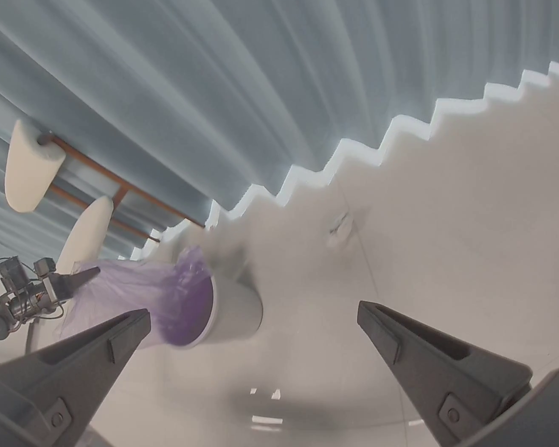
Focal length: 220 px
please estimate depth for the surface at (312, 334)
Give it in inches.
Roughly 22 inches

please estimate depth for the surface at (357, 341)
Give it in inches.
Roughly 20 inches

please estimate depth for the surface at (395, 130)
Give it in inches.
Roughly 27 inches

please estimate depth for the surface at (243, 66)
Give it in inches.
Roughly 16 inches

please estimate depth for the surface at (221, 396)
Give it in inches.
Roughly 23 inches

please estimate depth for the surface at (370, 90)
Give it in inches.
Roughly 19 inches

